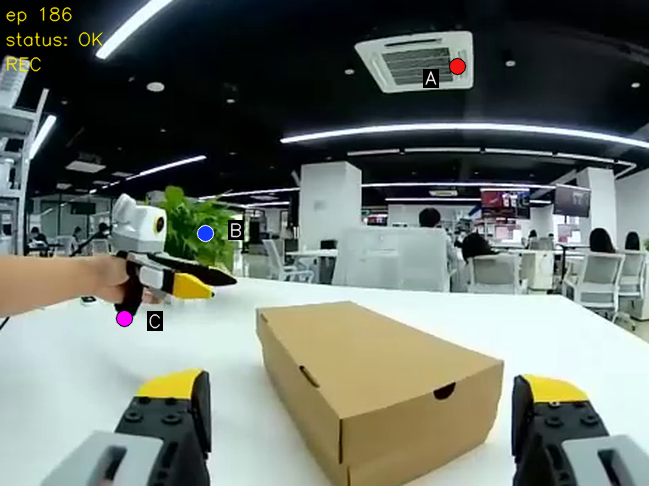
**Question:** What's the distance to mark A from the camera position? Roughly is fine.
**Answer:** around 2.1 m

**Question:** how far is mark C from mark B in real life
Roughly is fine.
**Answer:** around 0.3 m

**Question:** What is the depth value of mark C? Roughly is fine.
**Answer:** around 0.6 m

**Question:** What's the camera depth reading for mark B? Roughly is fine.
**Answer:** around 0.8 m

